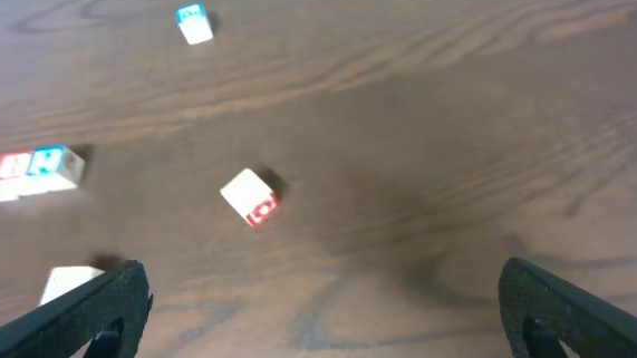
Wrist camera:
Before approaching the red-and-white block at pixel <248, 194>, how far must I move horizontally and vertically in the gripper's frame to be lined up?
5.6 centimeters left, 7.5 centimeters down
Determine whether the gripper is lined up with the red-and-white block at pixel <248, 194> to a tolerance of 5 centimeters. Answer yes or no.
no
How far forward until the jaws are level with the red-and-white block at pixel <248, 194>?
17.5 centimeters
